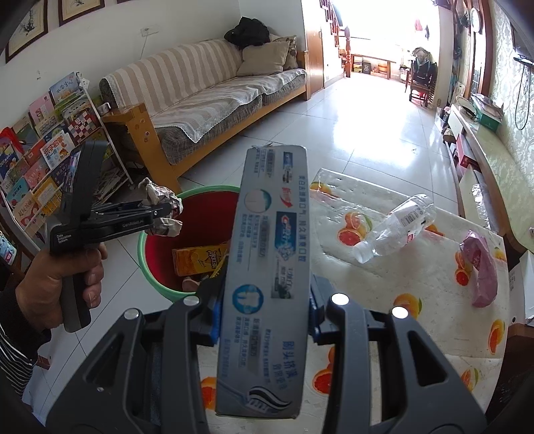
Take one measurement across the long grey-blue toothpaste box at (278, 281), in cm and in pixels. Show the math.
Physical size ≈ 3.7 cm
Endpoints: (225, 278), (309, 283)
Apparent size = √((309 - 225)² + (283 - 278)²) = 84 px
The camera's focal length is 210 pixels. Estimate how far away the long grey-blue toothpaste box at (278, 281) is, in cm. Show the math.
Depth = focal length × physical size / apparent size = 210 × 3.7 / 84 = 9.2 cm
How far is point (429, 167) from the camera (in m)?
1.093
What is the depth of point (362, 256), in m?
0.273
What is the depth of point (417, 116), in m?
1.706
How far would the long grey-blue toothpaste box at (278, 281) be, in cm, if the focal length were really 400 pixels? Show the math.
Depth = focal length × physical size / apparent size = 400 × 3.7 / 84 = 17.6 cm
